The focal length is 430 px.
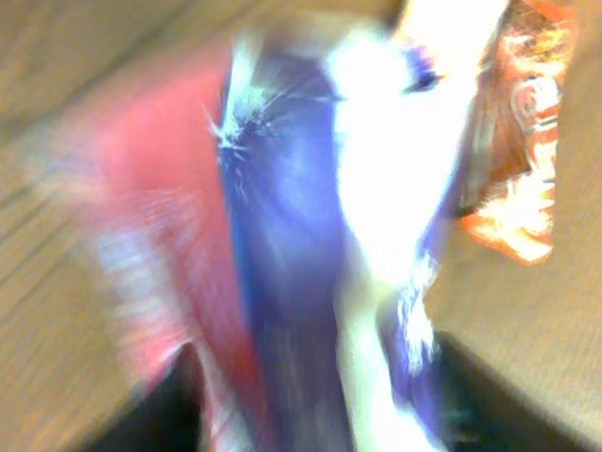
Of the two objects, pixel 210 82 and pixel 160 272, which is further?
pixel 210 82

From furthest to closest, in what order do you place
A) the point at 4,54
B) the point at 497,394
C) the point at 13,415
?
1. the point at 4,54
2. the point at 13,415
3. the point at 497,394

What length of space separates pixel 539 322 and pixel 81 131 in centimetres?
30.4

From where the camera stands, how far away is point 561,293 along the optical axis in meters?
0.257

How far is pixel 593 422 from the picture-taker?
0.812ft

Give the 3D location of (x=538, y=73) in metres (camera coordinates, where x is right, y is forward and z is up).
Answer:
(0.144, 0.254, 0.093)

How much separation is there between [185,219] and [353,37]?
160mm

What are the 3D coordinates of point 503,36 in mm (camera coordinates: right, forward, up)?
(124, 255, 116)

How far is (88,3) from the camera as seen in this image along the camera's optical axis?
0.910ft

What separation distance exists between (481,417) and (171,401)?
0.051 metres

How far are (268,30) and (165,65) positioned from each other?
0.070m

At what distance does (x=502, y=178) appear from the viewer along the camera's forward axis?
0.801ft

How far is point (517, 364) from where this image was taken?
0.824 ft

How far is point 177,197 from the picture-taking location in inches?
10.10

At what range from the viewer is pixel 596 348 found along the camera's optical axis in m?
0.253

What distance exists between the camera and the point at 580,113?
0.274 metres

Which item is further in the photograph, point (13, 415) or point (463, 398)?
point (13, 415)

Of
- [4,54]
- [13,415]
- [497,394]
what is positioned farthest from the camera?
[4,54]

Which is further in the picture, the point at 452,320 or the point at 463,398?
the point at 452,320

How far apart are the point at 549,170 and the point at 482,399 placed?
246 millimetres

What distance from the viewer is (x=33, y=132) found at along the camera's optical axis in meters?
0.265

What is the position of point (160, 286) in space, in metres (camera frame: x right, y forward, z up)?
(-0.081, 0.247, -0.035)

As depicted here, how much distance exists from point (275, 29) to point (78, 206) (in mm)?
167
